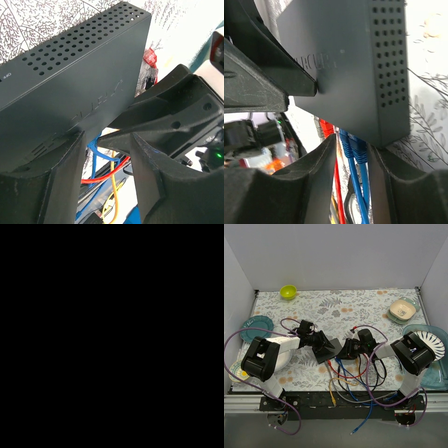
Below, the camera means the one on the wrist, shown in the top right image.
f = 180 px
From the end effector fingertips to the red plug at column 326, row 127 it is 0.048 m.
